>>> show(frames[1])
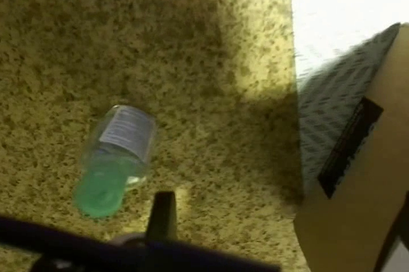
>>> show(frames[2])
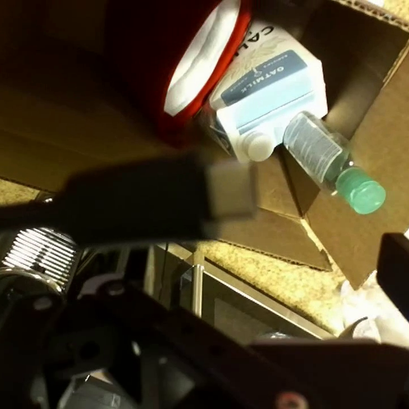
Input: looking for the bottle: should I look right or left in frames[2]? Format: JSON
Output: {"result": "right"}
